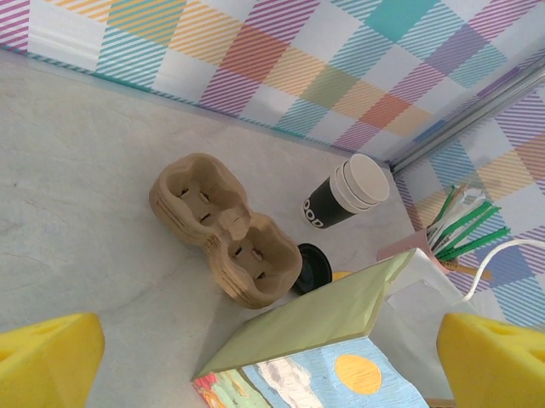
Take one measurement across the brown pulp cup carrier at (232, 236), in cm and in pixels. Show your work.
Actual size ≈ 21.1 cm
Opposite edges: (168, 166), (284, 293)
Size in the image = √((284 − 168)² + (293 − 166)²) = 172 px
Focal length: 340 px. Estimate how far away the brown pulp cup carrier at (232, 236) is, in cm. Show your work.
Distance from the camera = focal length × actual size ÷ size in the image = 340 × 21.1 ÷ 172 = 41.7 cm
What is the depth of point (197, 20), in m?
0.49
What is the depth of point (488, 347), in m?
0.07
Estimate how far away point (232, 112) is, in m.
0.66
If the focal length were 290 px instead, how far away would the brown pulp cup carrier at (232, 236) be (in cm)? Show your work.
Distance from the camera = focal length × actual size ÷ size in the image = 290 × 21.1 ÷ 172 = 35.6 cm
